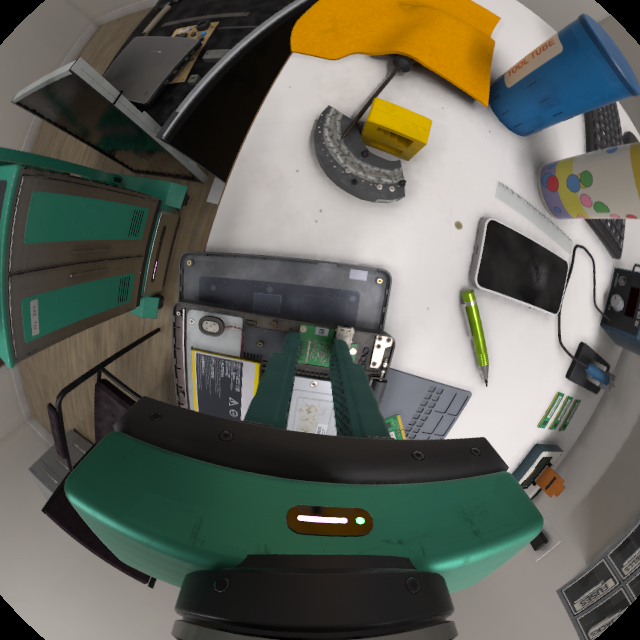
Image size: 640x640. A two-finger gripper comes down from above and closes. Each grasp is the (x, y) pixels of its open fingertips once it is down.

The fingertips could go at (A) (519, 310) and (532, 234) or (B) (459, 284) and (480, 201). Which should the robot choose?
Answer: A

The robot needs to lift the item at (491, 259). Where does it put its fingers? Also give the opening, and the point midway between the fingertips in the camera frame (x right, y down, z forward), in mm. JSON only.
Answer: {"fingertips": [[516, 309], [531, 233]], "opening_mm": 90, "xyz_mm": [231, -55, 217]}

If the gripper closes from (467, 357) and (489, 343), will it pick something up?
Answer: Yes

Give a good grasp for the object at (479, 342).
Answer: [[462, 350], [489, 334]]

